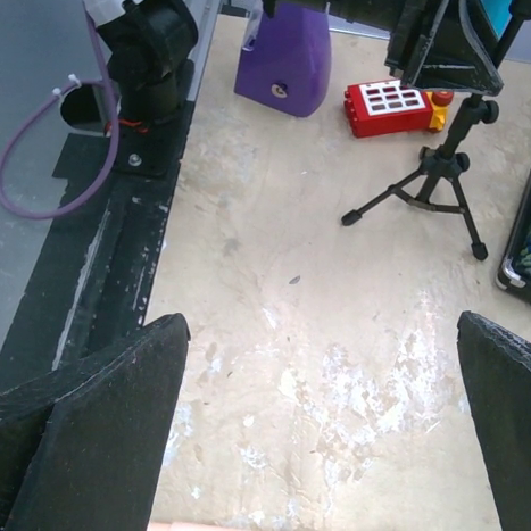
Which side of the fingers is the small tripod near [445, 164] on, and how far over in centimeters? Round it.
Around 13 cm to the right.
What is the projected distance from the fingertips to the small tripod near [445, 164] along the approach direction in centimeters? Round it.
Still 34 cm.
